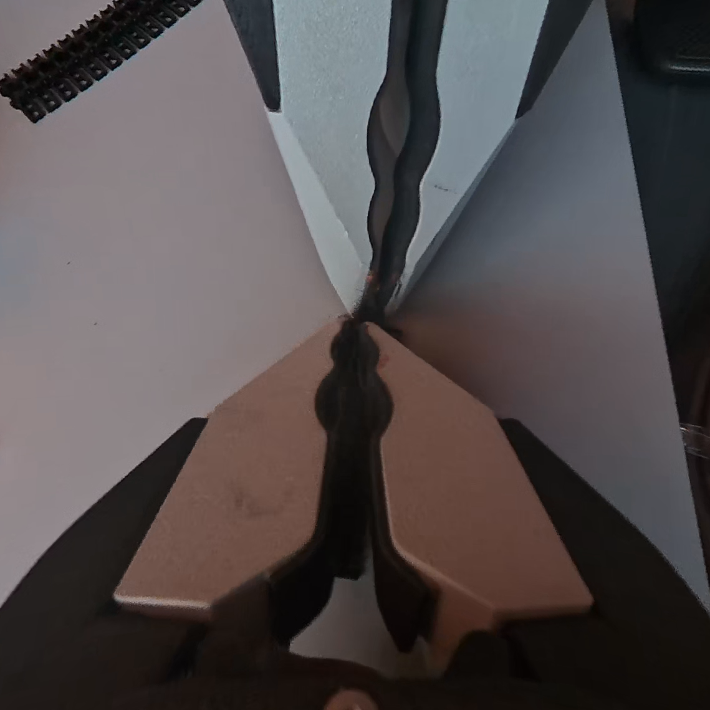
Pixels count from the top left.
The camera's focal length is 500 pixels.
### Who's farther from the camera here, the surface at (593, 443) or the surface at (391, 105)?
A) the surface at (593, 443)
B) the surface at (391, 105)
B

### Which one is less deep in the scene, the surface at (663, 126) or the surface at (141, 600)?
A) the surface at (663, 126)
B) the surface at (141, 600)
B

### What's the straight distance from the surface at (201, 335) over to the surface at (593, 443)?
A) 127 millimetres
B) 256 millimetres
A

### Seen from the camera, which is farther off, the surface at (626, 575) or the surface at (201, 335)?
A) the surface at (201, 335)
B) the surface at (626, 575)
A

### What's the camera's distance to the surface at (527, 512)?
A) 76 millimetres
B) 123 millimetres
A

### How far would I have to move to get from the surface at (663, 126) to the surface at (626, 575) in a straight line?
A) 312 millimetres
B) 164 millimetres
A

